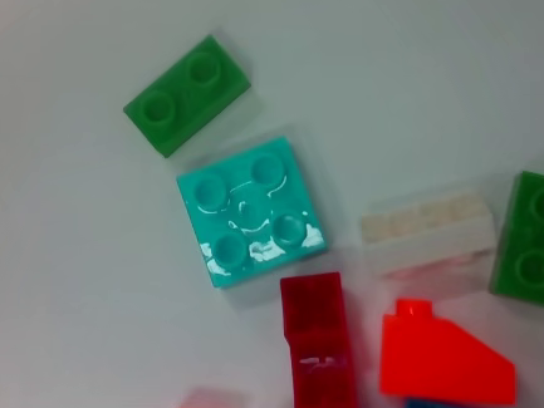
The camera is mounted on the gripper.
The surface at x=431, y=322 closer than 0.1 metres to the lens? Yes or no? no
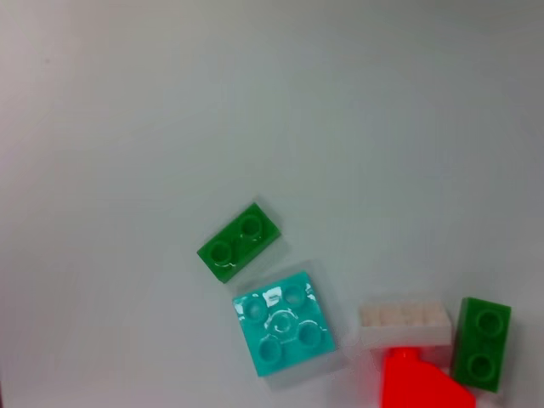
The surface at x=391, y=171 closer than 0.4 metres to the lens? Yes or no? yes
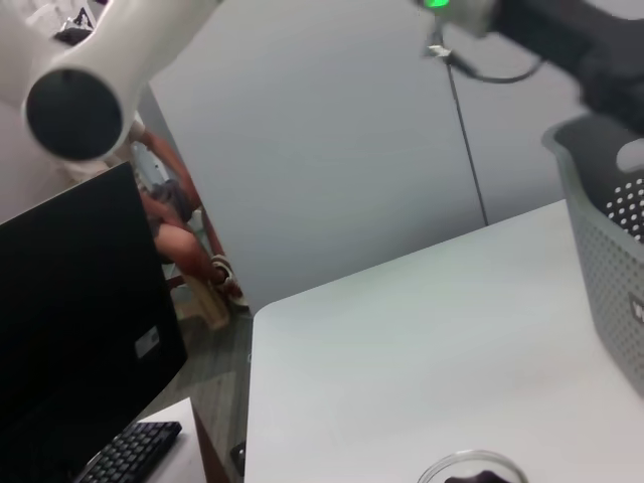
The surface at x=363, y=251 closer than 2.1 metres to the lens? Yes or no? yes
